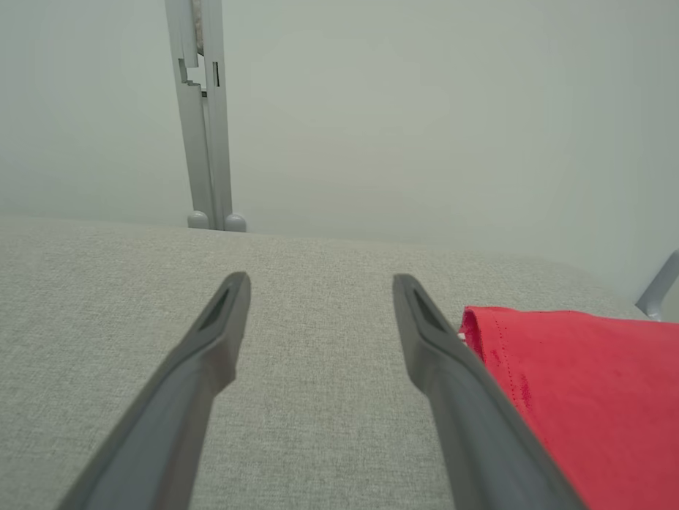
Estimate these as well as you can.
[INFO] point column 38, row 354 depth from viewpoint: 219 millimeters
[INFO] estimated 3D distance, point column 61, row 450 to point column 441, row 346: 210 millimeters
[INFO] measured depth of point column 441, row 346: 82 millimeters
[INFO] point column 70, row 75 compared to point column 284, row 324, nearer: Point column 284, row 324
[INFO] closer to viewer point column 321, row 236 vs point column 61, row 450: Point column 61, row 450
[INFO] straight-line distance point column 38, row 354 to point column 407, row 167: 578 millimeters
